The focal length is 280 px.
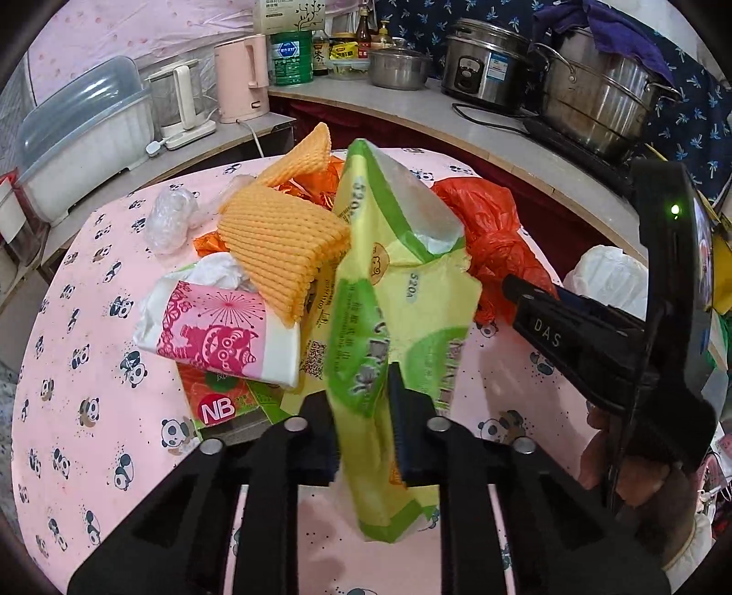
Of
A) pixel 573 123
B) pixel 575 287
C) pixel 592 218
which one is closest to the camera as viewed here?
pixel 575 287

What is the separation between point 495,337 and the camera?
204 millimetres

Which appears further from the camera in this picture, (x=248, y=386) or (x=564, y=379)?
(x=564, y=379)

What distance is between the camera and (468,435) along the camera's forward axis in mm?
70

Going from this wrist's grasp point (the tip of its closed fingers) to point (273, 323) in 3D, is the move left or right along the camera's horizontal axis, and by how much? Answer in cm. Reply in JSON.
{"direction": "left", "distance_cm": 5.0}

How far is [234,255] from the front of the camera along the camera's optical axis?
18.5 centimetres

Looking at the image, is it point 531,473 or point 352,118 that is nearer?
point 531,473

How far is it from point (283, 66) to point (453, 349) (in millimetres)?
875

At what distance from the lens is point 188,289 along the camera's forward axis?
13.7cm

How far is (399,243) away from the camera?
132mm

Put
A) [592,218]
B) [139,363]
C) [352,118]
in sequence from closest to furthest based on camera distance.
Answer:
[139,363]
[592,218]
[352,118]

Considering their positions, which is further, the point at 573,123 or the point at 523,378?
the point at 573,123

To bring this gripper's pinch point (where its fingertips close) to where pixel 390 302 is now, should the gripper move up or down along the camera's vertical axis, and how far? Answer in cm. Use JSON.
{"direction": "up", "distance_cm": 3.2}

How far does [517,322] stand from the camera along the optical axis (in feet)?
0.401

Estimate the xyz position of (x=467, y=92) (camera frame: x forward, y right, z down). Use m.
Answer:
(0.561, 0.264, -0.537)

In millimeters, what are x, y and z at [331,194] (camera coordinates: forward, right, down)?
(273, -37, -105)

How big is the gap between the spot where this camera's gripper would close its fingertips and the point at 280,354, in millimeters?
45

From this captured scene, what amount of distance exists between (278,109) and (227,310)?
796 mm

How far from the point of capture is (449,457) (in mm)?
62

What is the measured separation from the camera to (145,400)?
0.154m

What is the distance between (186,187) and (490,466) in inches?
18.09

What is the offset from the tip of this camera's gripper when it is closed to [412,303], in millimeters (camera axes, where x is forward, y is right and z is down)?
(7, 23, -32)

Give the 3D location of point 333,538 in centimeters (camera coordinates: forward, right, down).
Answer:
(11.7, -1.9, 13.9)

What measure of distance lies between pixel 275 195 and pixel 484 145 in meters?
0.370

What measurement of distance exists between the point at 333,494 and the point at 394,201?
0.162 metres

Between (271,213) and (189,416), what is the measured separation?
0.153 meters

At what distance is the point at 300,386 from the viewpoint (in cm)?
14.0
